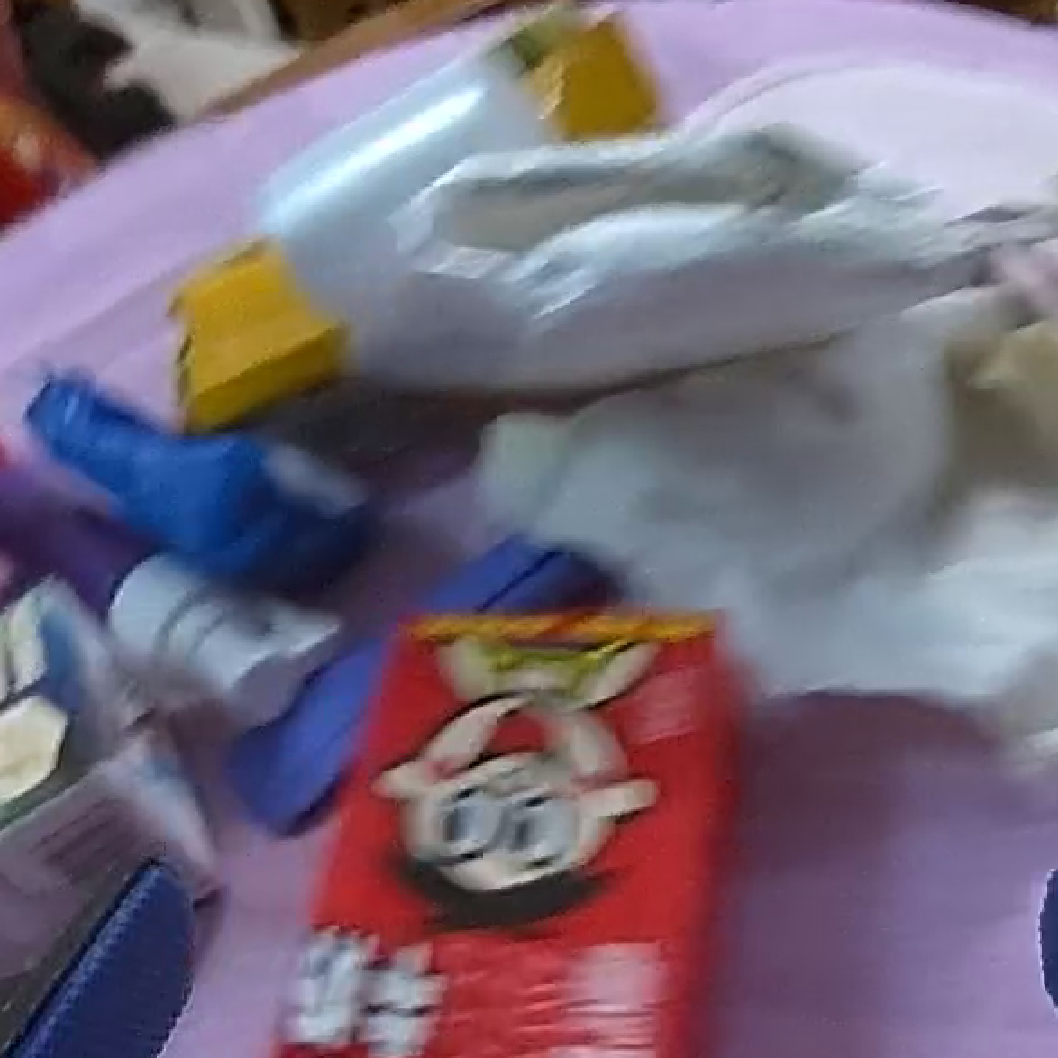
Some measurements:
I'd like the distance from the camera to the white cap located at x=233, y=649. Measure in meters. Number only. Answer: 0.180
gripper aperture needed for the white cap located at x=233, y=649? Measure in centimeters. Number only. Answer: 2.0
